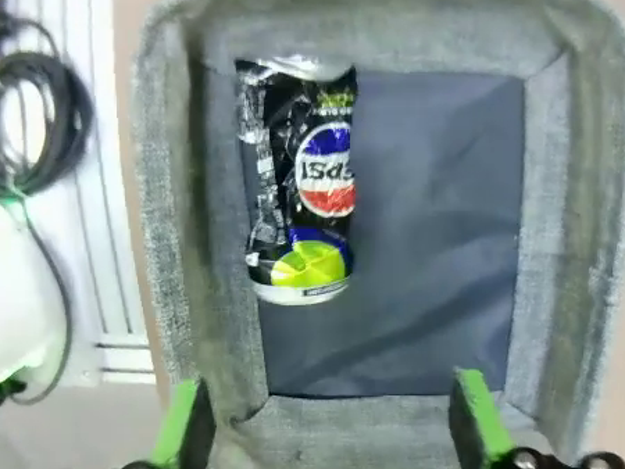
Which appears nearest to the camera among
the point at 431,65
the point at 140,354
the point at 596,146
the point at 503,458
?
the point at 503,458

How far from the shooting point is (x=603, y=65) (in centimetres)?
21.0

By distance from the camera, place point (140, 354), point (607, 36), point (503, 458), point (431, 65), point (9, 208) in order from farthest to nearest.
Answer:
point (140, 354), point (9, 208), point (431, 65), point (607, 36), point (503, 458)

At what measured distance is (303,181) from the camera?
0.264m

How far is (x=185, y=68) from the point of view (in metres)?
0.238

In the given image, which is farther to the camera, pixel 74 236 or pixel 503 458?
pixel 74 236

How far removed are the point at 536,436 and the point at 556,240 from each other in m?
0.130

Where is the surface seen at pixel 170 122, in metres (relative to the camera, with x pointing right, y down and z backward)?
(-0.069, -0.054, -0.233)

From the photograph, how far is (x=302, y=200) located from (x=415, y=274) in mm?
91

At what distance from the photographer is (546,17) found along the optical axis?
0.764 ft

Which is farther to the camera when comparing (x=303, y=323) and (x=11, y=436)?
(x=11, y=436)

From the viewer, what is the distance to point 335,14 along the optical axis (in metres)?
0.258

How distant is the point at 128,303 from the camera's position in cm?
48.9

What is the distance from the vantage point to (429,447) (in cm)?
31.4

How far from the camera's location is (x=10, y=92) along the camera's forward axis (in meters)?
0.424

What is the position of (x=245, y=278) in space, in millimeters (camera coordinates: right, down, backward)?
(-42, 27, -313)

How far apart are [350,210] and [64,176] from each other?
32.5cm

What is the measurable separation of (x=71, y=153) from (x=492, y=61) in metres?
0.372

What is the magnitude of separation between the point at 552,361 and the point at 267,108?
0.237 m

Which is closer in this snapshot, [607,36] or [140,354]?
[607,36]

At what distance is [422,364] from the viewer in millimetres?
320

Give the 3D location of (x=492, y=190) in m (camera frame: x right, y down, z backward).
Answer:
(0.106, -0.027, -0.285)

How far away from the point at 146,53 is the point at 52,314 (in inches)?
13.99
